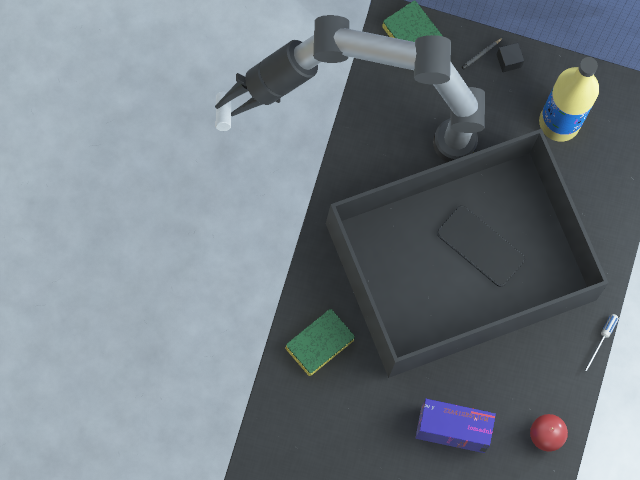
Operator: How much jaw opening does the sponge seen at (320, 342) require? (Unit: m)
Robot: about 0.07 meters
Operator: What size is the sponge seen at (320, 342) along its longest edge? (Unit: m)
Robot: about 0.11 meters
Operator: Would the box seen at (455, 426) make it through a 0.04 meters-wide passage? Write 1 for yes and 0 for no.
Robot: 0
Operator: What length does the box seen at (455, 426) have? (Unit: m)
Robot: about 0.13 meters
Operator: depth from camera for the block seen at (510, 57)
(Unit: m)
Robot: about 4.50 meters
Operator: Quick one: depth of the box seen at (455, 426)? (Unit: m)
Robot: about 4.27 meters
